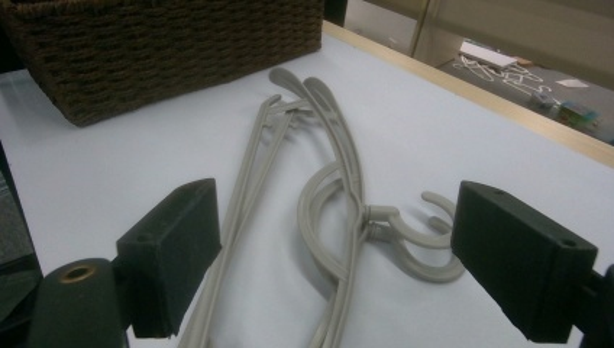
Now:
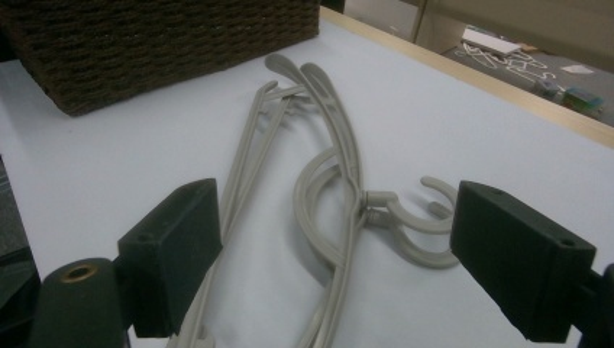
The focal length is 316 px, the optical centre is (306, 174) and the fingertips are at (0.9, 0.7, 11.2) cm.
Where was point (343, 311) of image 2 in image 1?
[347, 324]
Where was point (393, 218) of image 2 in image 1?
[394, 232]
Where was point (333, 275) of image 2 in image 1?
[336, 289]
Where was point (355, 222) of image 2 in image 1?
[358, 236]
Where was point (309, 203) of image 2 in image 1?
[312, 216]
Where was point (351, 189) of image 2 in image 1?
[353, 202]
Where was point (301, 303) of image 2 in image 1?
[305, 316]
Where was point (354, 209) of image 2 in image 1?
[356, 223]
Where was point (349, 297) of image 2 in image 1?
[352, 311]
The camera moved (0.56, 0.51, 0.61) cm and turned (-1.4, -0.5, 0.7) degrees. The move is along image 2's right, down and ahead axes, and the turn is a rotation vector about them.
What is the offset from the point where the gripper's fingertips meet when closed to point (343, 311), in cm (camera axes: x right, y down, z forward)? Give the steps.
Same point in image 1: (347, 324)
Lens distortion: small
Without the rotation = (347, 324) rotated by (1.4, 0.5, -0.7) degrees = (351, 314)
Parallax in x = 351 - 343 = 8 px, too small to triangulate
Depth by eye: about 21.0 cm
Right of the camera = (x - centre x) * depth / focal length = (343 - 306) * 21.0 / 316 = 2.5 cm
Down from the camera = (y - centre y) * depth / focal length = (311 - 174) * 21.0 / 316 = 9.1 cm
Offset = (right, down, depth) - fingertips = (2.5, 9.1, 21.0) - (0.9, 0.7, 11.2) = (1.6, 8.4, 9.8) cm
Would the fingertips close on that exact spot? no
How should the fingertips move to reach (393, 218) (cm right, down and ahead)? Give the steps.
Same point in image 1: (394, 232)
Lens distortion: small
Without the rotation = (394, 232) rotated by (1.4, 0.5, -0.7) degrees = (397, 223)
Parallax in y = 223 - 218 = 5 px, too small to triangulate
Depth by eye: about 24.9 cm
Right of the camera = (x - centre x) * depth / focal length = (393 - 306) * 24.9 / 316 = 6.9 cm
Down from the camera = (y - centre y) * depth / focal length = (218 - 174) * 24.9 / 316 = 3.5 cm
Offset = (right, down, depth) - fingertips = (6.9, 3.5, 24.9) - (0.9, 0.7, 11.2) = (6.0, 2.8, 13.7) cm
Would the fingertips close on that exact spot? no
